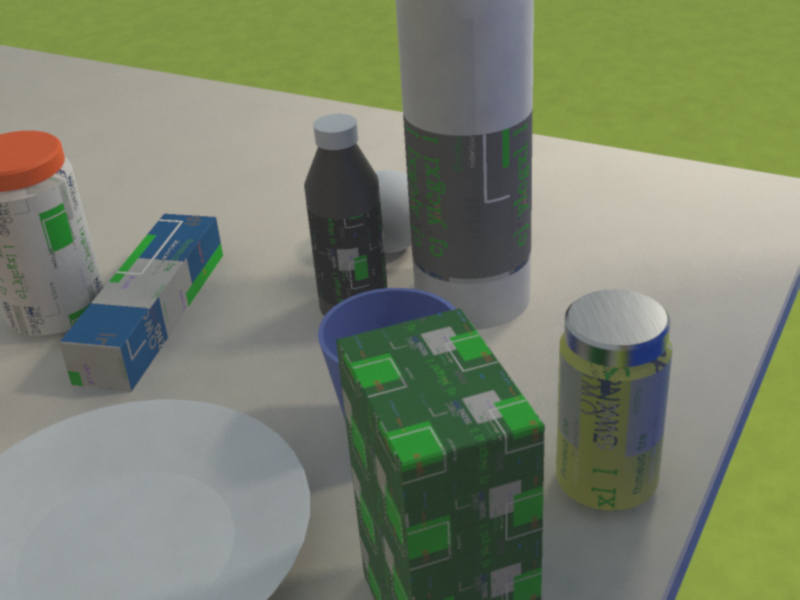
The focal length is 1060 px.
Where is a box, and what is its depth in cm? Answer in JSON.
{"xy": [142, 303], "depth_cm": 75.5}
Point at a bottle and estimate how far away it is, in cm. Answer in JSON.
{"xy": [343, 214], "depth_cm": 73.3}
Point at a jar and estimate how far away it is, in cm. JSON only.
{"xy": [612, 398], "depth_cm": 56.0}
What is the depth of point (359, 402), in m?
0.47
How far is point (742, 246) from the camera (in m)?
0.84
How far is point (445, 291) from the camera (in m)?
0.76
